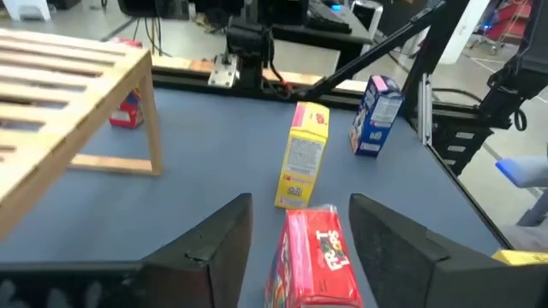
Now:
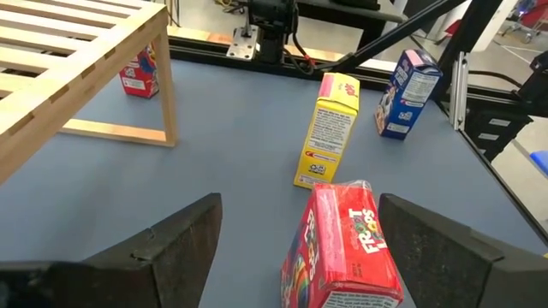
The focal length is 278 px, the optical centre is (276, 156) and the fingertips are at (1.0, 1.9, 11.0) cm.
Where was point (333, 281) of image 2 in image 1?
[302, 296]
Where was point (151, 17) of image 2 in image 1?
[135, 64]
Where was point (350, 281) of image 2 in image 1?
[317, 295]
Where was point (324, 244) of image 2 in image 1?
[294, 264]
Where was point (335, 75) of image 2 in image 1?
[306, 106]
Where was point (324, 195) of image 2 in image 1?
[295, 220]
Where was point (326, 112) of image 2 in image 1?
[299, 140]
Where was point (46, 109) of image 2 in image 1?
[47, 161]
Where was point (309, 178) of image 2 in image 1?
[288, 199]
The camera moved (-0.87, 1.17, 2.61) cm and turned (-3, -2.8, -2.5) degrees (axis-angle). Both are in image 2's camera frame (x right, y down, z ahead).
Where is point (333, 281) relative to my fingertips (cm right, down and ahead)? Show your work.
Same point in image 1: (302, 296)
Lens distortion: small
Without the rotation = (302, 296) rotated by (3, 2.8, 2.5) degrees = (309, 280)
Shift in x = 309 - 333 = -24 px
Pixels from centre = 309 - 276 = 33 px
Depth = (focal length * move right - pixels from centre * move ahead) / shift = (278 * (-0.87) - 33 * 2.61) / (-24) = (-241.86 - 86.13) / (-24) = -327.99 / (-24) = 13.7 cm
Right of the camera = (x - centre x) * depth / focal length = (333 - 276) * 13.7 / 278 = 2.8 cm
Down from the camera = (y - centre y) * depth / focal length = (281 - 156) * 13.7 / 278 = 6.2 cm
Offset = (right, down, depth) - fingertips = (2.8, 6.2, 13.7) - (1.0, 1.9, 11.0) = (1.8, 4.3, 2.7) cm
If I closed now, would that point be between the fingertips? no
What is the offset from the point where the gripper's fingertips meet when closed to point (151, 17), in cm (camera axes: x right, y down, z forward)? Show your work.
Same point in image 1: (135, 64)
Lens distortion: small
Without the rotation = (135, 64) rotated by (3, 2.8, 2.5) degrees = (154, 44)
Shift in y = 44 - 17 = 27 px
Pixels from centre = 44 - 156 = -112 px
Depth = (focal length * move down - pixels from centre * move ahead) / shift = (278 * 1.17 - (-112) * 2.61) / 27 = (325.26 - (-292.32)) / 27 = 617.58 / 27 = 22.9 cm
Right of the camera ~ -10.4 cm
Down from the camera ~ -11.6 cm
Offset = (right, down, depth) - fingertips = (-10.4, -11.6, 22.9) - (1.0, 1.9, 11.0) = (-11.4, -13.5, 11.9) cm
If I closed now, would that point be between the fingertips? no
